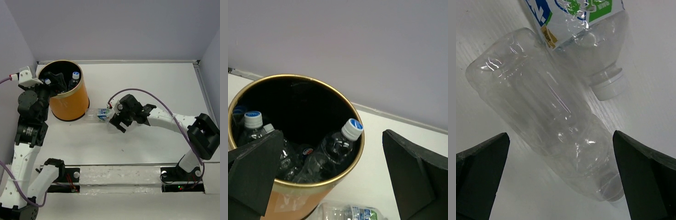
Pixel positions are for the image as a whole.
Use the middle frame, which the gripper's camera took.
true width of the blue-white cap near (352, 129): 3.0 cm
camera range to the blue-white cap near (352, 129): 28.4 cm
